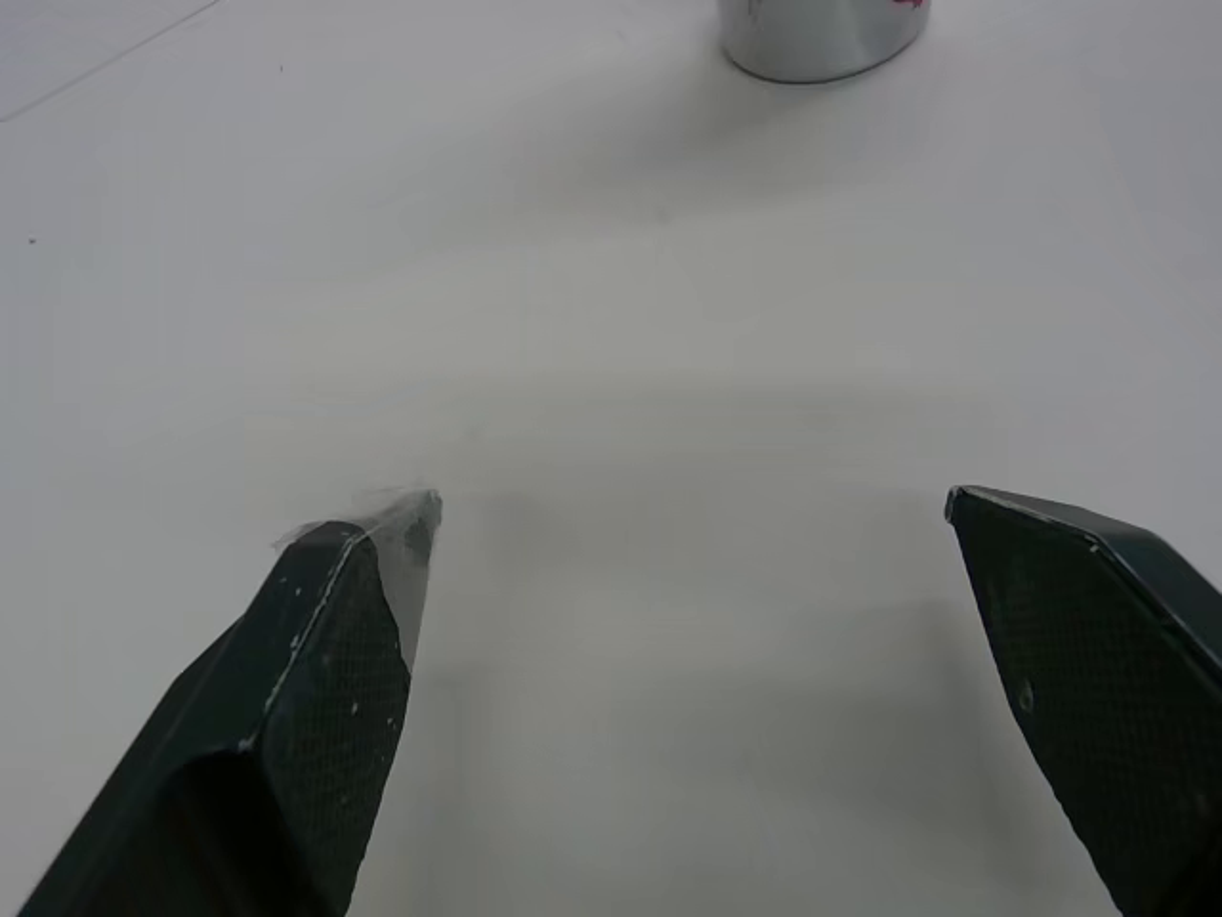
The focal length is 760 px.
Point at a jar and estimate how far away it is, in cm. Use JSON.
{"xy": [818, 35], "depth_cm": 16.6}
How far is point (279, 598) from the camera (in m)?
0.07
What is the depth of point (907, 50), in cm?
17.4
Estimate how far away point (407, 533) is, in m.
0.09
